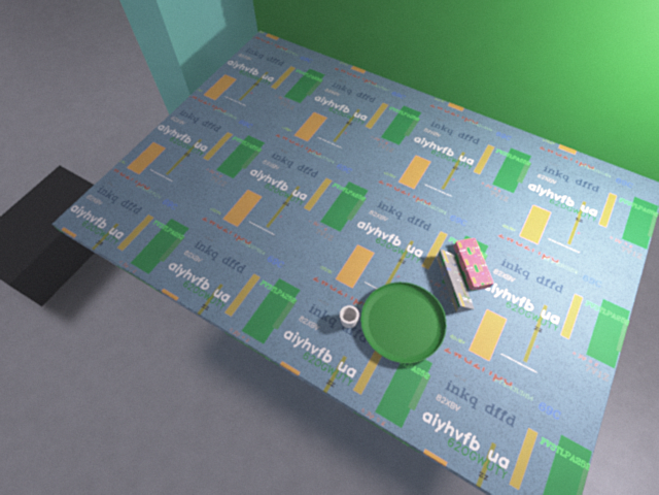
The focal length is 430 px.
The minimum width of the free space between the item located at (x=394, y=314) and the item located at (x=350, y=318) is 0.008 m.
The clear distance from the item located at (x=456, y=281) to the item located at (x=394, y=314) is 0.034 m.
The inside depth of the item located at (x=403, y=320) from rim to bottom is 0.016 m.
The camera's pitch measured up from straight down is 30°.
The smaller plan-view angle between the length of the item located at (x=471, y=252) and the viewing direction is 10°.
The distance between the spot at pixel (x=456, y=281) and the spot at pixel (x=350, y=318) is 0.286 m.
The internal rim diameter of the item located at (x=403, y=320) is 0.204 m.
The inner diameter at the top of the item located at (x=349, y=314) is 0.036 m.
